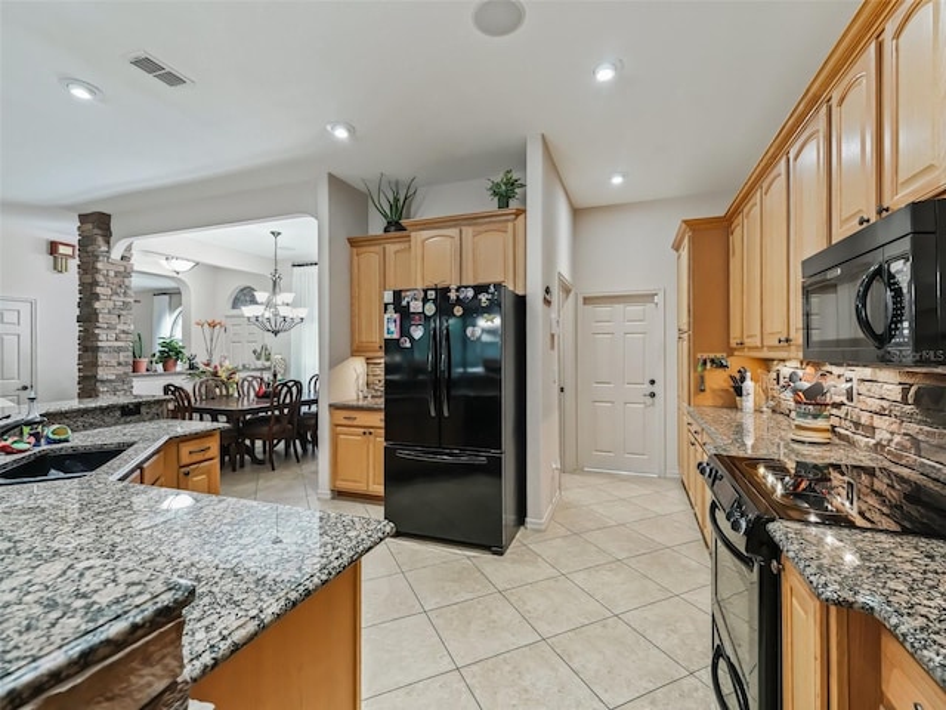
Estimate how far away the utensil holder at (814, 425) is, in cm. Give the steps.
Edges: (811, 403), (811, 443)
True span ~ 19.9 cm
Apparent span = 443 - 403 = 40 px
Focal length ~ 450 px
Distance from the camera = focal length * true span / apparent span = 450 * 19.9 / 40 = 223.9 cm
